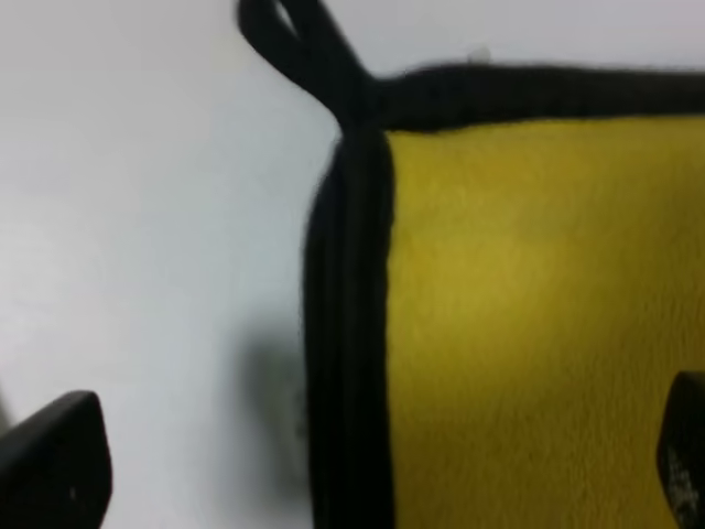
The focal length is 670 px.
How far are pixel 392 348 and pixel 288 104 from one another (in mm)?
72

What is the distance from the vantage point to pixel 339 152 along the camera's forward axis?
0.597 feet

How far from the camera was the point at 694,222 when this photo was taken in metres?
0.18

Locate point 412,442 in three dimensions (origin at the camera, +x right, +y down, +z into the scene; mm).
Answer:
(16, 47, 175)

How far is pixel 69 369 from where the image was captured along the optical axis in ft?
0.60

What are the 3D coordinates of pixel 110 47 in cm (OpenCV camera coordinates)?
(-6.5, -5.7, 18.2)

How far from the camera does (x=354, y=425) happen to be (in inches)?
6.93

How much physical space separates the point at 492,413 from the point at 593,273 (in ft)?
0.15

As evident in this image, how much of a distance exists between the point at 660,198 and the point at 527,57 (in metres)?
0.05

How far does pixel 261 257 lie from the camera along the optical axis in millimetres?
184

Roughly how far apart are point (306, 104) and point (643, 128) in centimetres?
9.1

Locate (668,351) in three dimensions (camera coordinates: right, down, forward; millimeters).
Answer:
(84, 24, 178)

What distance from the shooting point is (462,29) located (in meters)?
0.19

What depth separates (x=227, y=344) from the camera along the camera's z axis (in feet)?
0.61

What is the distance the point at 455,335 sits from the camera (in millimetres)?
175

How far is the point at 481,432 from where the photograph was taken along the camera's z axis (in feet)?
0.58

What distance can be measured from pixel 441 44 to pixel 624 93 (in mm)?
52

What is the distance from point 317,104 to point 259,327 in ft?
0.21
